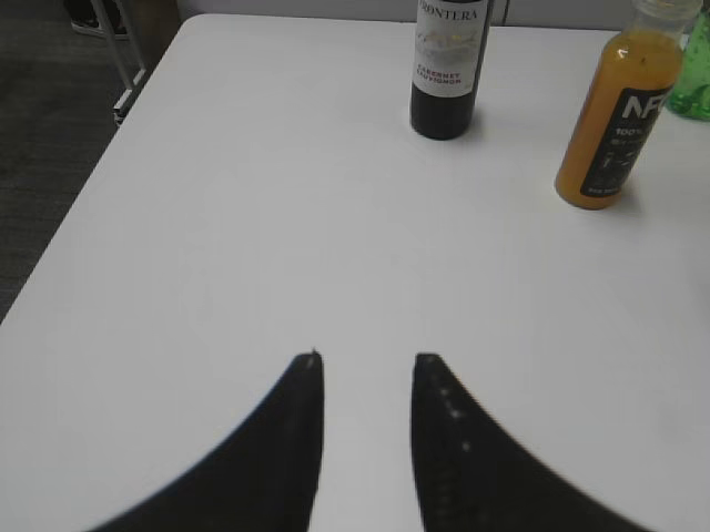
Behind pixel (260, 458), at a greater camera distance, sits pixel (52, 215), by 131.0 cm.
Looking through the camera, pixel (327, 463) is about 32.6 cm away.
Of the two, pixel (51, 187) and pixel (115, 435), the farther is pixel (51, 187).
From the viewpoint of this photo, pixel (673, 100) is 53.1 cm away.
The distance of pixel (51, 187) from pixel (52, 215) is about 10.9 cm.
The estimated depth of pixel (194, 247) from the camera is 44.1 cm.
